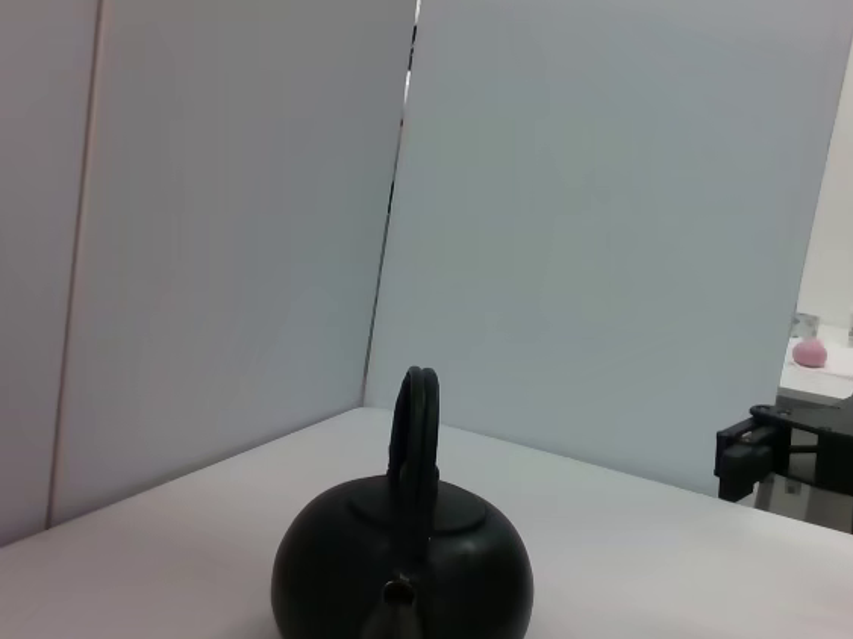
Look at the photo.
Judging from the image, the handle at pixel [412, 468] is about 0.083m long.
The estimated depth of the handle at pixel [412, 468] from the camera is 0.451m.
